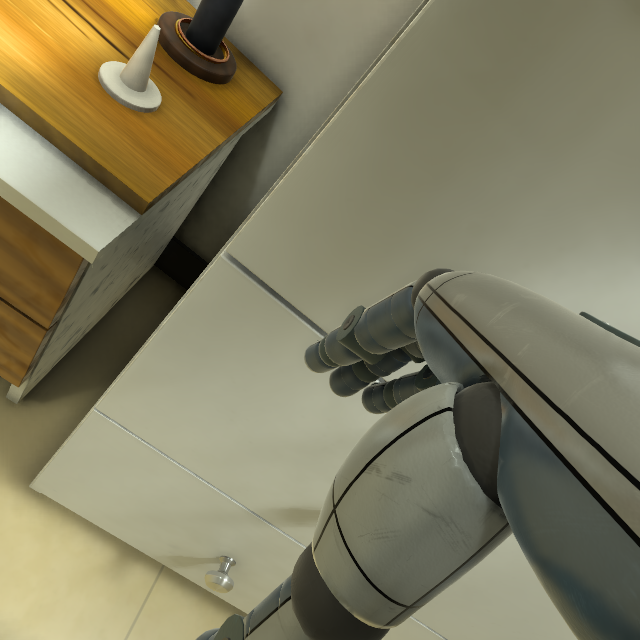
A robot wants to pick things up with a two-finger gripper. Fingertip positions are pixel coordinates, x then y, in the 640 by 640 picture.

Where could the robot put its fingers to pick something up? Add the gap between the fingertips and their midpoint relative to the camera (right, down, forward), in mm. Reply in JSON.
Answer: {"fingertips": [[126, 43], [163, 67]], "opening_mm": 36, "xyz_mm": [-163, -246, 441]}

